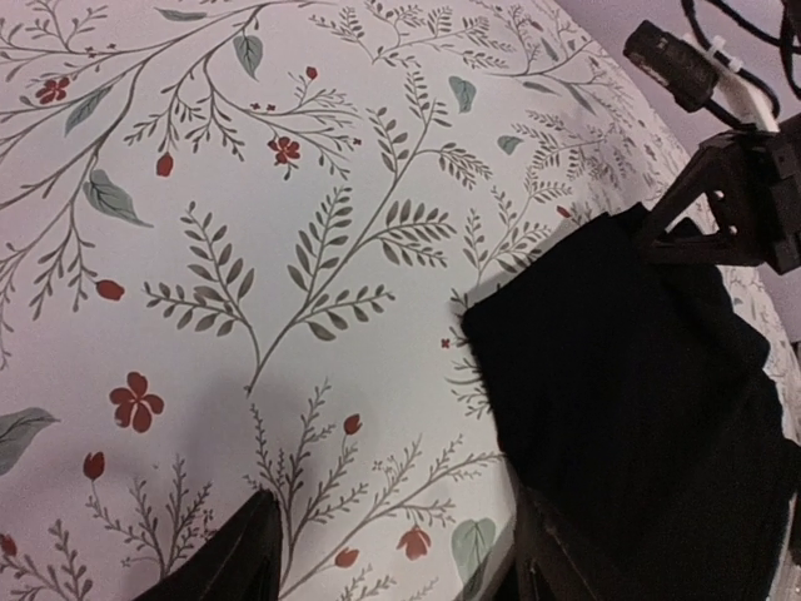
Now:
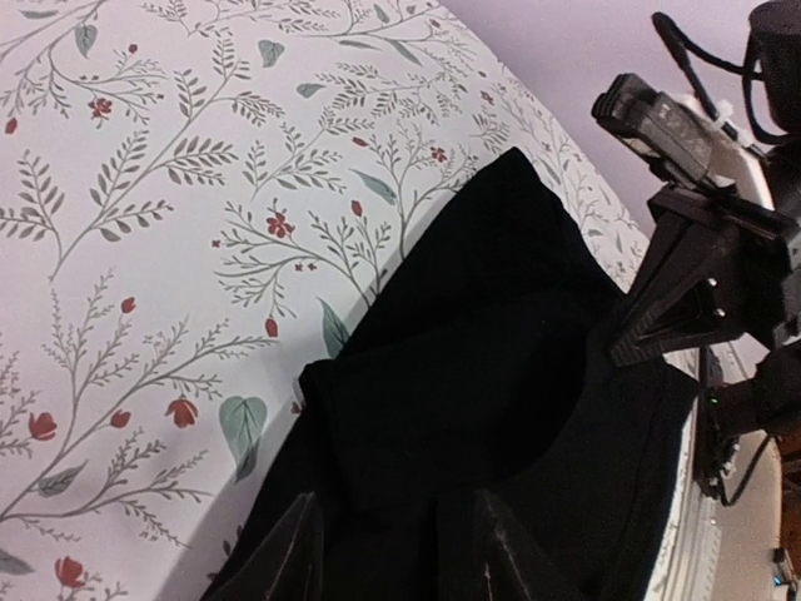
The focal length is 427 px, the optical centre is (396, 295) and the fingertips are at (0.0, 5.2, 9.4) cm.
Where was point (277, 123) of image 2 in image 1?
[487, 186]
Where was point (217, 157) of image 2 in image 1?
[434, 229]
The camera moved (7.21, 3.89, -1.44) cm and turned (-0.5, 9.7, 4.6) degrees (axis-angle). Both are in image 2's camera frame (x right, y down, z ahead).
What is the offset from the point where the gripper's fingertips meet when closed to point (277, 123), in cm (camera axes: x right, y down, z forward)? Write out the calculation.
Same point in image 1: (487, 186)
Lens distortion: too large to triangulate
Depth by eye ≈ 21.8 cm
Right of the camera ≈ -6.6 cm
Down from the camera ≈ -9.5 cm
From the fingertips = (right, down, depth) - fingertips = (-6.6, -9.5, 21.8) - (0.0, 5.2, 9.4) = (-6.6, -14.7, 12.4) cm
Is that point where the fingertips would close? no
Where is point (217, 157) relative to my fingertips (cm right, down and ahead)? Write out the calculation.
Same point in image 1: (434, 229)
Lens distortion: too large to triangulate
Depth by eye ≈ 19.0 cm
Right of the camera ≈ -8.8 cm
Down from the camera ≈ -6.8 cm
From the fingertips = (right, down, depth) - fingertips = (-8.8, -6.8, 19.0) - (0.0, 5.2, 9.4) = (-8.8, -12.0, 9.6) cm
Is that point where the fingertips would close? no
